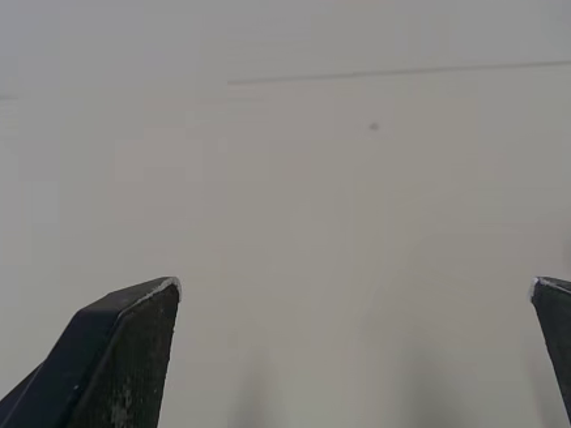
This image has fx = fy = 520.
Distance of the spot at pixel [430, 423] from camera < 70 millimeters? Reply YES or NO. NO
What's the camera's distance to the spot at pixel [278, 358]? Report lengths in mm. 137 millimeters
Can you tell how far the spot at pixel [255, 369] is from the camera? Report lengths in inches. 5.3 inches
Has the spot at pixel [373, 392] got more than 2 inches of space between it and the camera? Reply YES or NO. YES
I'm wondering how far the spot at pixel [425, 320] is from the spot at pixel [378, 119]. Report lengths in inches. 4.3 inches
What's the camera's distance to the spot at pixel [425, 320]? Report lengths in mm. 139 millimeters
